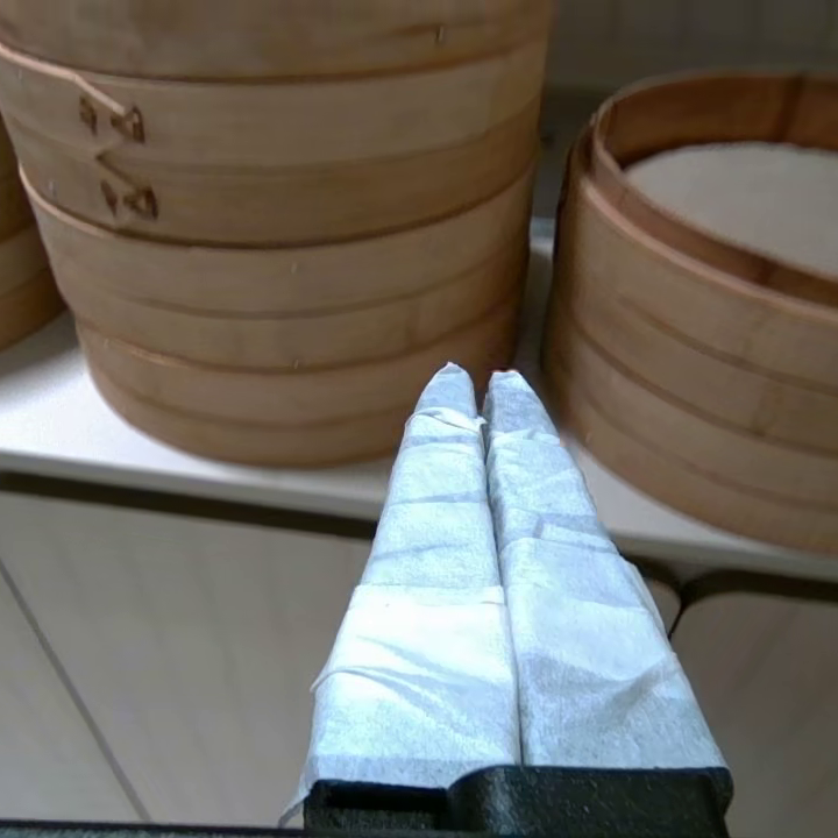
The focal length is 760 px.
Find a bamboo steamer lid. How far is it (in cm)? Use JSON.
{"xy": [164, 38], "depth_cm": 27.9}
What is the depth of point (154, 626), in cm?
52.7
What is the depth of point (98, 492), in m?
0.442
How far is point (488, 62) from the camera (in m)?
0.310
